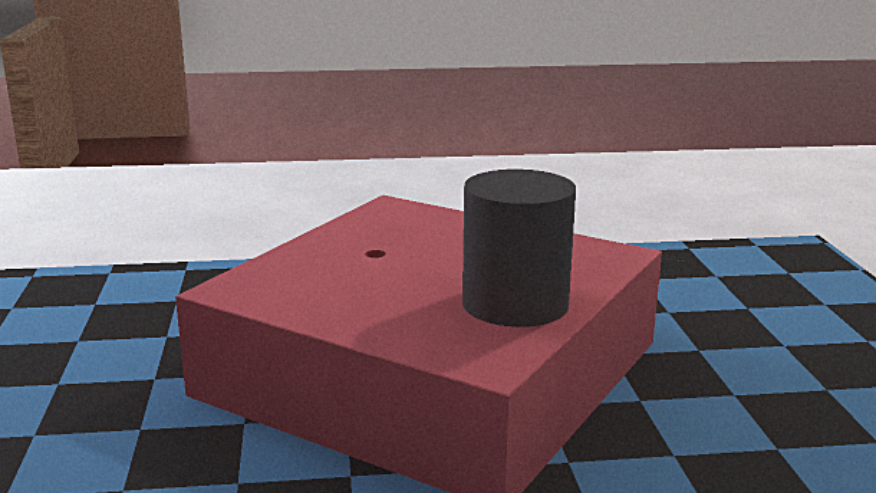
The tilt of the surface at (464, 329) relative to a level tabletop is 0°.
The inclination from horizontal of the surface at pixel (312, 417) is 90°.
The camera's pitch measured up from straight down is 68°.
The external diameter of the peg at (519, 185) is 0.048 m.
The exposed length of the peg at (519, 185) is 0.056 m.
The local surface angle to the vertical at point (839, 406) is 90°.
